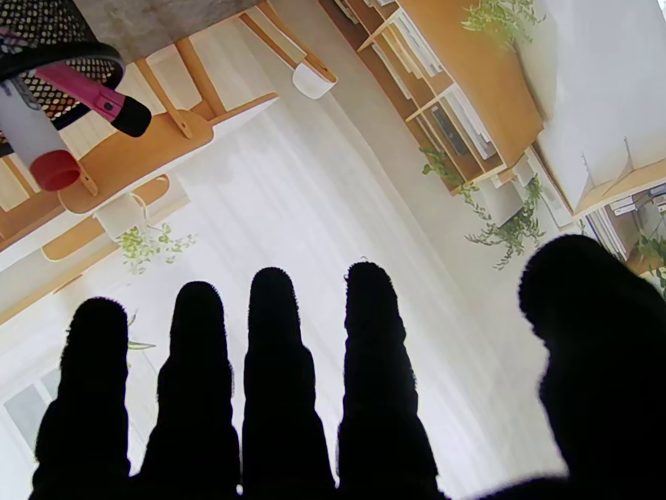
In the real scene, the red cap at column 55, row 168 and the pink marker at column 115, row 106 are separated by seven centimetres, point to point.
Of the red cap and the pink marker at column 115, row 106, the one nearer the lens is the red cap.
